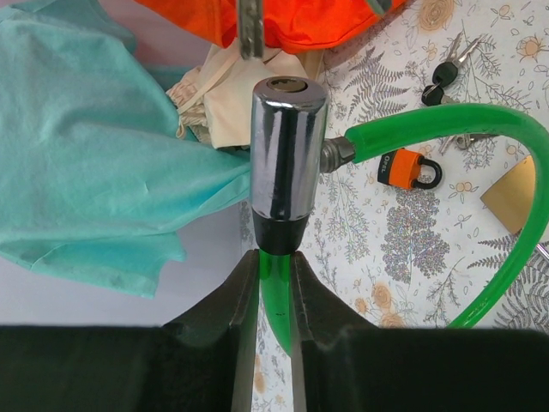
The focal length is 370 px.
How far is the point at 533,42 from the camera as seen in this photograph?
0.319 m

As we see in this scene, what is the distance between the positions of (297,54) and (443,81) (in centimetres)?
21.2

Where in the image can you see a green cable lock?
(546, 172)

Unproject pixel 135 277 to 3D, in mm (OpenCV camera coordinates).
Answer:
(-175, 90, 465)

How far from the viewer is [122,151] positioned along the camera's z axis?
0.536 meters

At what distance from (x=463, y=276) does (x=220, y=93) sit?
1.369 ft

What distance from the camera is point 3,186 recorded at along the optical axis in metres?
0.436

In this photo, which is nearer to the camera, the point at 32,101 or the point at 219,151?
the point at 32,101

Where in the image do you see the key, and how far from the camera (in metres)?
(250, 29), 0.097 metres

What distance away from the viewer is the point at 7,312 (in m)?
0.553

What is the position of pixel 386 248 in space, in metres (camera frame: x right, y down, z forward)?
(0.138, 0.052, 0.450)

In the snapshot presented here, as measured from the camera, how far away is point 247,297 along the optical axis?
0.094 metres

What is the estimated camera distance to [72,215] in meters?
0.464

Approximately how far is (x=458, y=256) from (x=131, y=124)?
0.509m

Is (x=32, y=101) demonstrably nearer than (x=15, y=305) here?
Yes

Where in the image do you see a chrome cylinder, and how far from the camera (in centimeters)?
(286, 154), 10.4 centimeters

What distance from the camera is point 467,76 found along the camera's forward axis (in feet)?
1.212

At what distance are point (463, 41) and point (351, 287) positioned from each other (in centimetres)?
31.8

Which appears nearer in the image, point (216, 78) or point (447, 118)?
point (447, 118)

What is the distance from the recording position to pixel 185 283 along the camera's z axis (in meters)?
0.706
